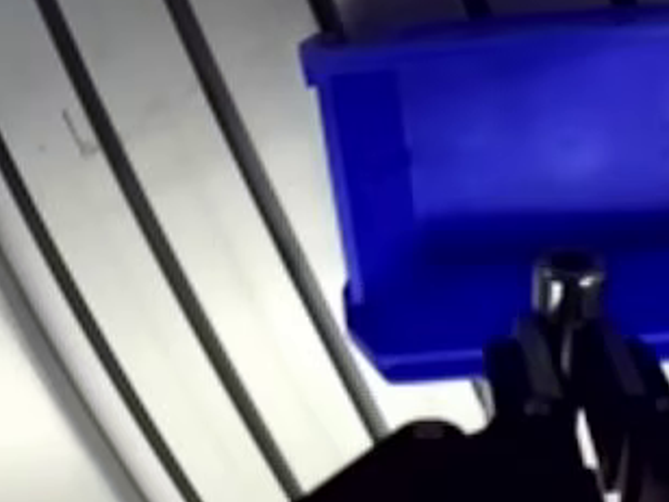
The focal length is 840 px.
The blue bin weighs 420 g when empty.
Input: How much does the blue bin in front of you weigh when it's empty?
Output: The blue bin weighs 420 g when empty.
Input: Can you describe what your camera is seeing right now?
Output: A blue plastic bin sits on a pale surface crossed by dark parallel grooves, with a dark gripper holding something shiny and cylindrical in front of it.
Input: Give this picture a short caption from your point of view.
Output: Gripper over a blue bin
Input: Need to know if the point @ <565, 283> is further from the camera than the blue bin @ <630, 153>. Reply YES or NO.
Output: NO.
